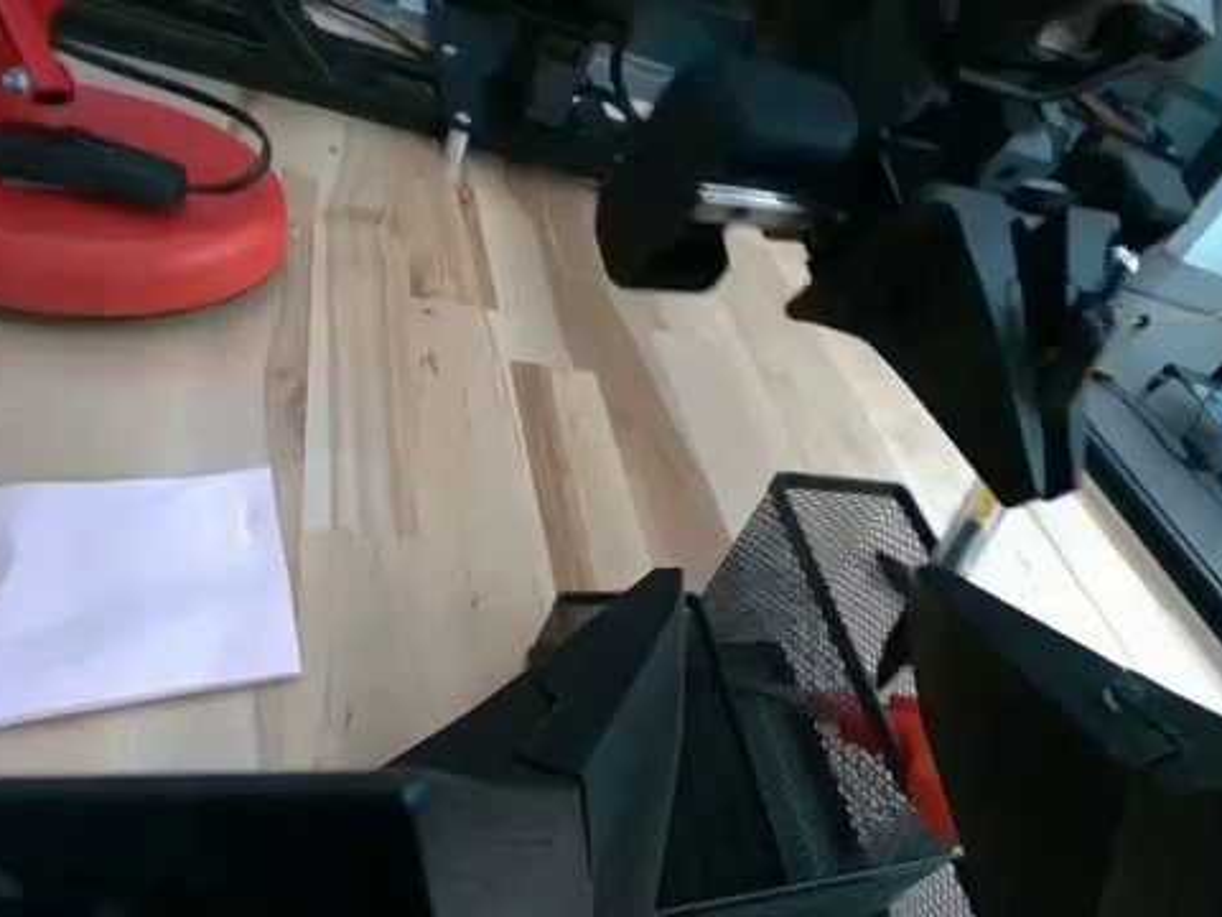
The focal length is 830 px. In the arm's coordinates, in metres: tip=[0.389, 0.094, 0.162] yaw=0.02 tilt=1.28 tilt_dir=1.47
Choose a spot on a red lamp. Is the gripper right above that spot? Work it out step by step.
Red lamp: at (16, 245)
Spot straight below the gripper: below the picture
Error right in the picture ≈ -0.228 m
Error up in the picture ≈ 0.193 m
Picture right, in the arm's axes = (cos(yaw), sin(yaw)) = (cos(0.02), sin(0.02)) = (1.000, 0.020)
Picture up, in the arm's axes = (-sin(yaw), cos(yaw)) = (-0.020, 1.000)
Move = error right × picture right + error up × picture up = -0.228 × (1.000, 0.020) + 0.193 × (-0.020, 1.000) = (-0.232, 0.188) m
New position = tip + move = (0.389, 0.094) + (-0.232, 0.188) = (0.157, 0.282) m
Length of the move = √((-0.232)² + 0.188²) = 0.299 m
Lined up (within 0.02 m)? 0.299 ≥ 0.02, so no
